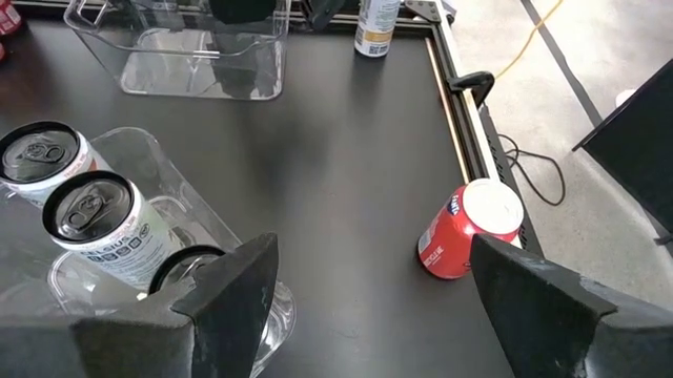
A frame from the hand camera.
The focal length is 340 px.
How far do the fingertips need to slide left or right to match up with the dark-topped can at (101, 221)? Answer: Left 16.7 cm
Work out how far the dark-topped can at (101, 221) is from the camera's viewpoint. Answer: 21.9 cm
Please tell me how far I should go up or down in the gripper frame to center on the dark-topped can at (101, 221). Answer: Down 4.0 cm
